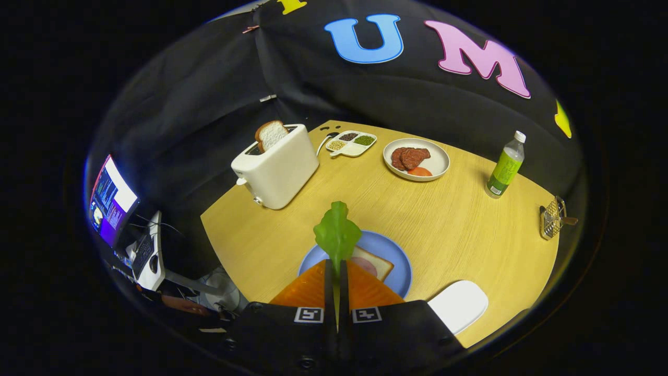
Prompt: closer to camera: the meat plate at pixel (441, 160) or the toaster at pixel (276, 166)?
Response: The toaster

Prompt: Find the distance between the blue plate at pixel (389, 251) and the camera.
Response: 0.291 m

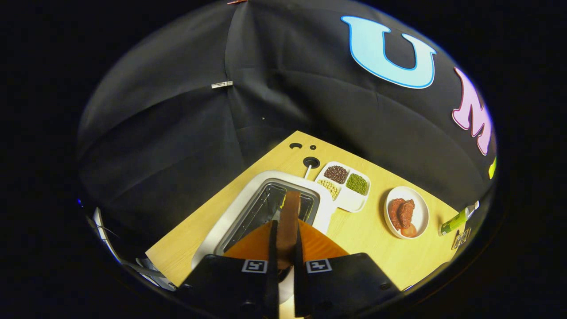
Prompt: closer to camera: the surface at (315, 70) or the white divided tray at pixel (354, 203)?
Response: The white divided tray at pixel (354, 203)

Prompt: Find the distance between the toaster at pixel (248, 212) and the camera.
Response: 0.165 m

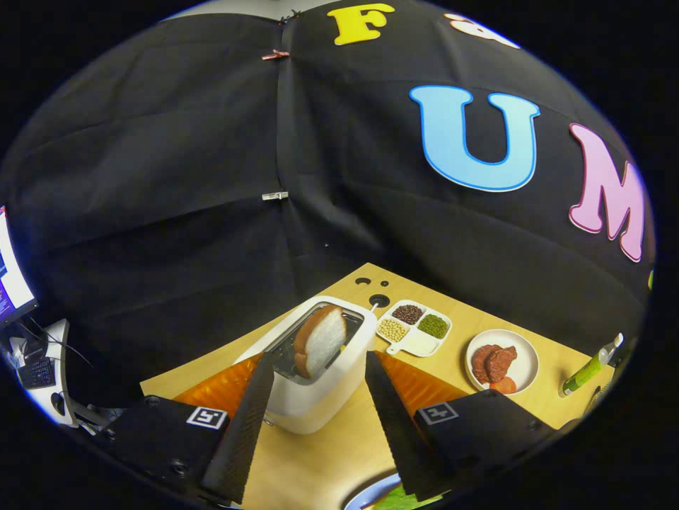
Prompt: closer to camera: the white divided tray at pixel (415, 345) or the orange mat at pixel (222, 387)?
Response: The orange mat

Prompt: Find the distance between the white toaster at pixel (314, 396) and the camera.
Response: 0.194 m

